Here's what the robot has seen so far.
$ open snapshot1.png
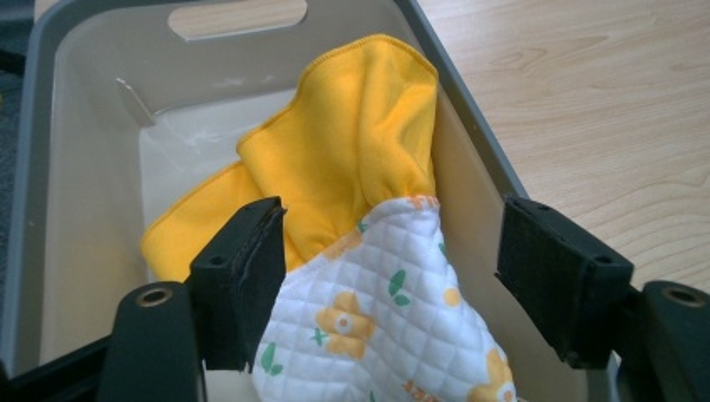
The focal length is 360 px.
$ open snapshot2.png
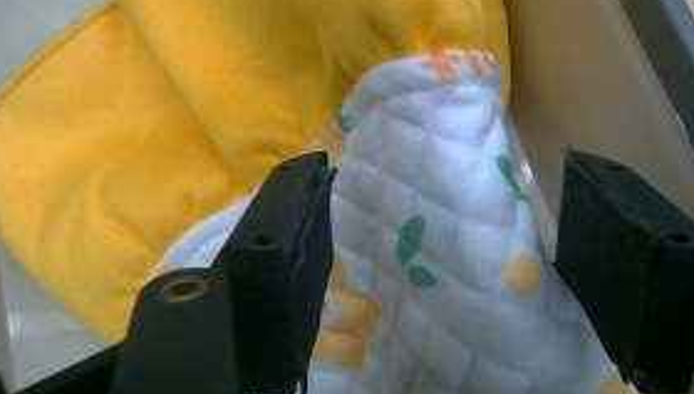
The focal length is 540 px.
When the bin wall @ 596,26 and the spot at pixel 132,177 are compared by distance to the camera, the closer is the bin wall @ 596,26.
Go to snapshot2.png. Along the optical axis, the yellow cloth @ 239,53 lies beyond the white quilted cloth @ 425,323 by 0.03 m.
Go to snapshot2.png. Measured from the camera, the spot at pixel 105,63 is 0.15 m away.
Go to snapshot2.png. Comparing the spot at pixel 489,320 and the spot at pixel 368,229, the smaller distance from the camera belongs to the spot at pixel 489,320.
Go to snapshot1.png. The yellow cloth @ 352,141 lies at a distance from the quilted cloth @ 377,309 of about 0.07 m.
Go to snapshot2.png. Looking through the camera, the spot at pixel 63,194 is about 0.15 m away.
